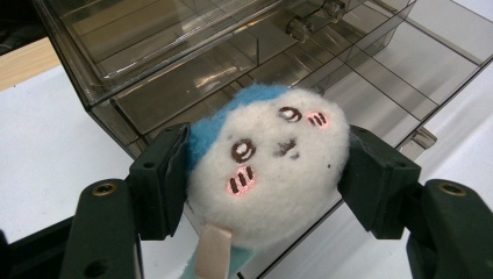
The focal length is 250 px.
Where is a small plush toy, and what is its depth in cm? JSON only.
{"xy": [269, 145], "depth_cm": 8.3}
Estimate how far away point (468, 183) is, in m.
0.17
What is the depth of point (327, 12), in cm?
13.4
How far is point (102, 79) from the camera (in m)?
0.10
